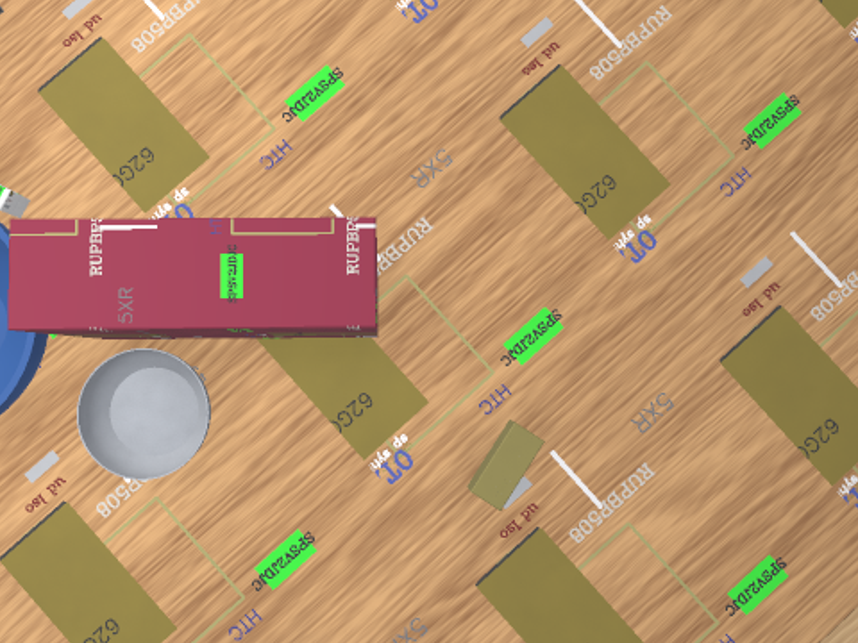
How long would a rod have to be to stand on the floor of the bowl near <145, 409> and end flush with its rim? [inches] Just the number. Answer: 1
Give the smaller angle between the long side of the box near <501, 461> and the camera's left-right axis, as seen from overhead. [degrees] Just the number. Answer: 57
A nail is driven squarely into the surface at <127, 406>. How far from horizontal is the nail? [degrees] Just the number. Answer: 90
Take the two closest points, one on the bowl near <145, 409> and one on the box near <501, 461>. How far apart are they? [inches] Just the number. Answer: 7
